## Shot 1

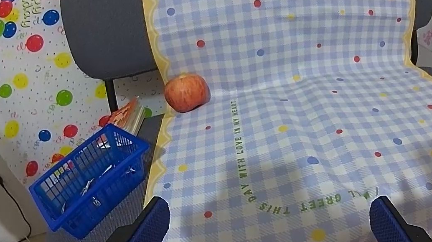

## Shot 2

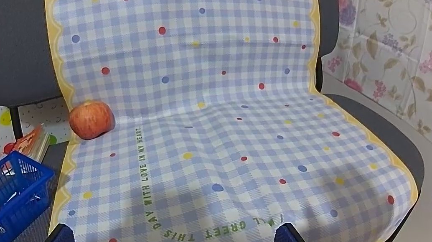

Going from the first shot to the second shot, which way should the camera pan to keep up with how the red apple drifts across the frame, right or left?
Left.
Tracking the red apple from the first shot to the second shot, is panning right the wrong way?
Yes.
